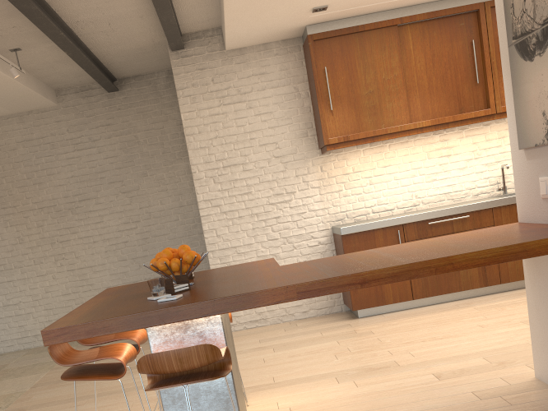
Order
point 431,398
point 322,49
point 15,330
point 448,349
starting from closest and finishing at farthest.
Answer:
point 431,398, point 448,349, point 322,49, point 15,330

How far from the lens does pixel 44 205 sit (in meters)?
8.97

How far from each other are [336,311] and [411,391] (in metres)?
3.32

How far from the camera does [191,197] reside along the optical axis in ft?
29.8

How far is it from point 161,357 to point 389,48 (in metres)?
5.05

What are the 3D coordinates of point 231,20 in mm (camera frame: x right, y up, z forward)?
(-364, 1522, 6458)

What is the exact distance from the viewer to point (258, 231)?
24.8 feet

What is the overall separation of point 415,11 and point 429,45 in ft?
1.11

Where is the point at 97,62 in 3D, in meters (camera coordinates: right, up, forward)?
(-1.86, 1.47, 7.91)

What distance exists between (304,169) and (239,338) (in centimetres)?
186

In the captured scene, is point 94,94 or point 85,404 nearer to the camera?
point 85,404

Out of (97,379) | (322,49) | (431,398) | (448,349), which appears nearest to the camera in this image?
(97,379)

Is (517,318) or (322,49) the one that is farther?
(322,49)

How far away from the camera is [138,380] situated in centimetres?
595

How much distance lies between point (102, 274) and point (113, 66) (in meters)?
2.49

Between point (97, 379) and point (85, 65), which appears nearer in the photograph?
point (97, 379)

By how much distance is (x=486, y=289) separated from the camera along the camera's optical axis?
23.5 feet

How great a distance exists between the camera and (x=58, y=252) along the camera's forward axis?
8982mm

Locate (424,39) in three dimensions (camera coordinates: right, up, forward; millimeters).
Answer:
(1421, 1526, 7281)

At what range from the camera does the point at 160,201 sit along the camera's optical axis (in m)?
9.05

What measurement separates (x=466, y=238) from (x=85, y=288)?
629 centimetres

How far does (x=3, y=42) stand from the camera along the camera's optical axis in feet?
21.6

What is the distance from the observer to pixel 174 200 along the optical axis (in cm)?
906
